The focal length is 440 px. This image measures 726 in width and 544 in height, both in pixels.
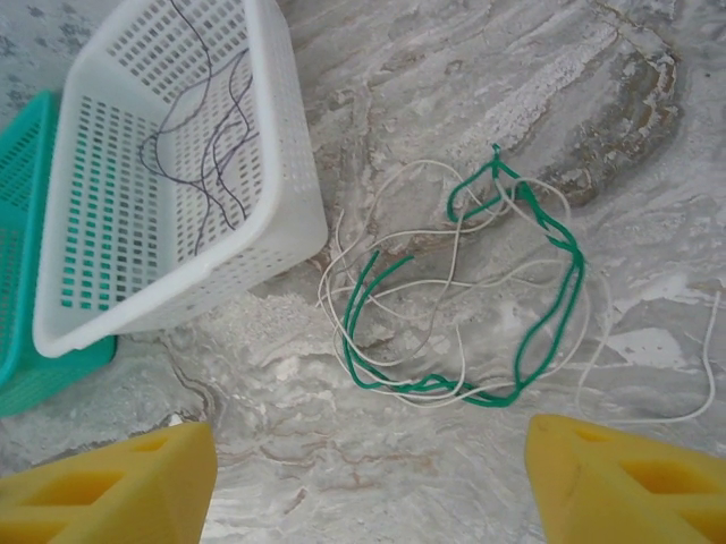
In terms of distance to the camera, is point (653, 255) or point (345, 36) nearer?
point (653, 255)

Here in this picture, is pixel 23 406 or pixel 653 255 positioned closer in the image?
pixel 653 255

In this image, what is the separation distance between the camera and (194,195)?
1.494 feet

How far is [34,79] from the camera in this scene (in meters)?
0.524

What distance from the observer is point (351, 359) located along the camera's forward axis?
30.5 cm

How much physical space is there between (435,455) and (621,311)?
0.131 metres

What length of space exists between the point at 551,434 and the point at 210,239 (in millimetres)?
389

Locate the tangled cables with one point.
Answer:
(574,263)

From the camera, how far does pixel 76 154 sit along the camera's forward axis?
43.3 centimetres

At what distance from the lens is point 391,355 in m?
0.293

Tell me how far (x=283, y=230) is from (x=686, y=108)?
23.8 cm

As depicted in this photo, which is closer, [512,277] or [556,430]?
[556,430]

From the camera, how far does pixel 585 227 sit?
24.9 cm

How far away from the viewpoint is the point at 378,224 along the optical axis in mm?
328

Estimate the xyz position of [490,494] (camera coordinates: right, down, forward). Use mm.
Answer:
(68, 120, 238)

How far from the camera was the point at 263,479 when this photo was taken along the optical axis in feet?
1.051

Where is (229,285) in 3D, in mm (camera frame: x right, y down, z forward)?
(-102, 9, 336)

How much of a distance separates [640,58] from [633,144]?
0.185 feet
